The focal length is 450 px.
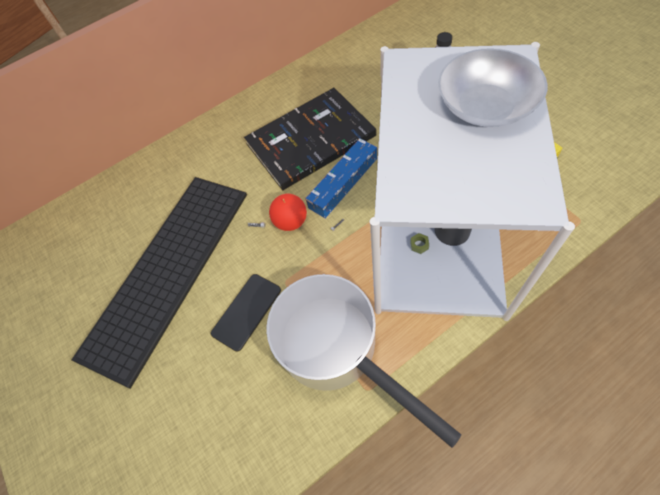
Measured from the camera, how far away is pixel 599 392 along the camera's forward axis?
1.435 m

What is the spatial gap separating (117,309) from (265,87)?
627 mm

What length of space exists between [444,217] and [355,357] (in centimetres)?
33.2

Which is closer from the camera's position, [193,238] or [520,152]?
[520,152]

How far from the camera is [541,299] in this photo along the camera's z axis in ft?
5.258

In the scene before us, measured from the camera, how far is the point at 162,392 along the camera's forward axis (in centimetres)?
76.7

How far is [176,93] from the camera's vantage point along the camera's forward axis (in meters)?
1.006

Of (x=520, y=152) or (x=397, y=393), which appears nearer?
(x=520, y=152)

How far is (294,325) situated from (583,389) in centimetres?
114.4

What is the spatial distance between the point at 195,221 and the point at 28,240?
14.79 inches

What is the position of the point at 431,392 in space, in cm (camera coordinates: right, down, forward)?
(33.8, 48.4, 149.0)

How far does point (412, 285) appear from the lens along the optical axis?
0.798 metres

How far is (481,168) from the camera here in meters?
0.552

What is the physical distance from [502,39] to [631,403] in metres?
1.177

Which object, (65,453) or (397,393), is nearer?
(397,393)

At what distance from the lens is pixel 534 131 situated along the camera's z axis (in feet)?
1.873

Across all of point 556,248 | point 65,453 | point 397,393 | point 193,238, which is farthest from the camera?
point 193,238

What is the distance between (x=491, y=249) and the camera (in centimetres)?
81.6

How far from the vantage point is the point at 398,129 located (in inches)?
23.50

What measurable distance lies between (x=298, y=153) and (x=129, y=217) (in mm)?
388

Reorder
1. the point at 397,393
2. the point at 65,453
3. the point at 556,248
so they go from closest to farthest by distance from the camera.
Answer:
1. the point at 556,248
2. the point at 397,393
3. the point at 65,453

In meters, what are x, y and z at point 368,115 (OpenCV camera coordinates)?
(0.088, -0.303, 1.025)

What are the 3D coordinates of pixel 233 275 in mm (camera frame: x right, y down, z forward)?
(-186, 55, 862)
